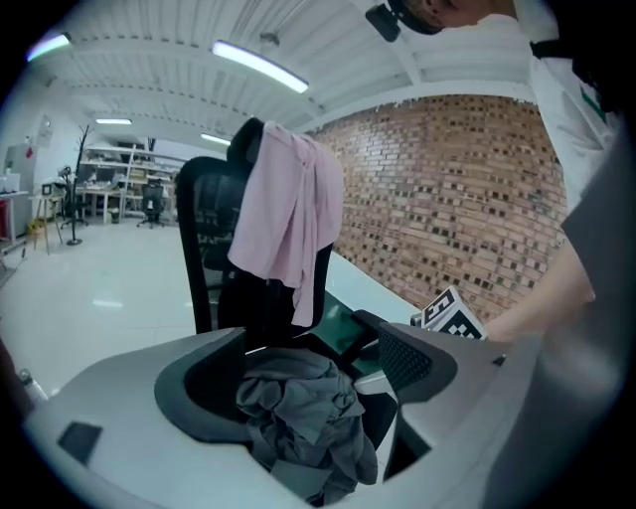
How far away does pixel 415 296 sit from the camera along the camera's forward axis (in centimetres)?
101.9

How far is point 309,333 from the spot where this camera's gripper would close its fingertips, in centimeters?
59.1

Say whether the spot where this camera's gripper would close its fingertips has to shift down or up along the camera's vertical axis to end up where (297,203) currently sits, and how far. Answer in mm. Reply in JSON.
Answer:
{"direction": "up", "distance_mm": 173}

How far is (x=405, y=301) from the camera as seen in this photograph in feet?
3.433

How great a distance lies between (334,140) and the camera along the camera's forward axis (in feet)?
5.832

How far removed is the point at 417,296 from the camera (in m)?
1.006

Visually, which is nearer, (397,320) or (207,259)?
(207,259)

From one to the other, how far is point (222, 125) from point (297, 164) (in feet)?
15.877

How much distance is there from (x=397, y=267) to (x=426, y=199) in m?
0.611

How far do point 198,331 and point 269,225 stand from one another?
12.65 inches

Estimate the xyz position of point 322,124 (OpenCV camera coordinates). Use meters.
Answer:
(0.122, -2.065, 1.989)

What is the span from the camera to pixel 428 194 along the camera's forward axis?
972mm

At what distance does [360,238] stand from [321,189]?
3.715 ft

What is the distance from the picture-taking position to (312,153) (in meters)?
0.380

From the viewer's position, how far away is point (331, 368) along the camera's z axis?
0.400 meters

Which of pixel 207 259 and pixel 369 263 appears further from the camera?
pixel 369 263

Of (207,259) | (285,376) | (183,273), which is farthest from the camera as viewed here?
(183,273)

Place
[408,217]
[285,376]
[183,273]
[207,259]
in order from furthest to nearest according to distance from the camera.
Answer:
[183,273] > [408,217] > [285,376] > [207,259]

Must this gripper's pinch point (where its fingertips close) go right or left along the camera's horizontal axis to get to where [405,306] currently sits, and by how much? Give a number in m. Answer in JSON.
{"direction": "right", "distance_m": 0.695}

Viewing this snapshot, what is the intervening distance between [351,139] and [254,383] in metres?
2.223

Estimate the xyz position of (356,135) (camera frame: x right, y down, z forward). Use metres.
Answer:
(0.500, -1.411, 1.509)

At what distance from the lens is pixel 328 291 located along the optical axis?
2.693 feet

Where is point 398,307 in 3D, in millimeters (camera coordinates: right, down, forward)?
(645, 430, 1021)

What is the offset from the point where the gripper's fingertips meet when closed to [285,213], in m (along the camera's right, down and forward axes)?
(-0.076, -0.143, 0.228)

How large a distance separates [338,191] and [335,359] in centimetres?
57.3

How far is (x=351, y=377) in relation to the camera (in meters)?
0.401

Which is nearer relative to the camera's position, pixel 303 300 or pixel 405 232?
pixel 303 300
